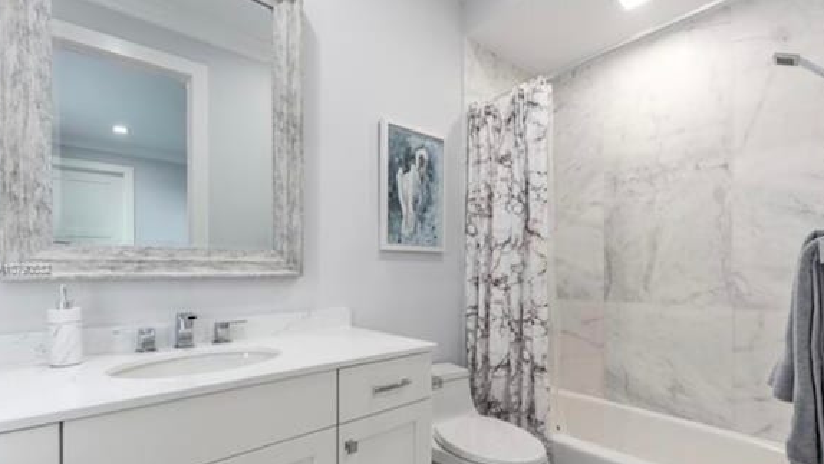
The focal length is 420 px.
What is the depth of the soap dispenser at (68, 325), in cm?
102.9
